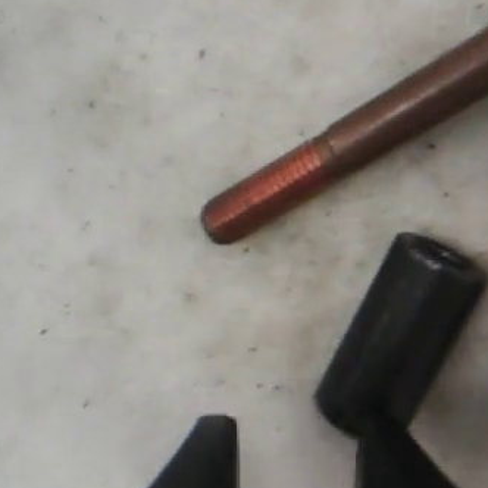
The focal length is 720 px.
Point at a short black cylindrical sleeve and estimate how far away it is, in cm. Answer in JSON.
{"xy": [402, 332], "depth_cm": 11.9}
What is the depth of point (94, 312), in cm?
15.1
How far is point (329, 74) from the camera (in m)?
0.13
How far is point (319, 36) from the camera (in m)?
0.13
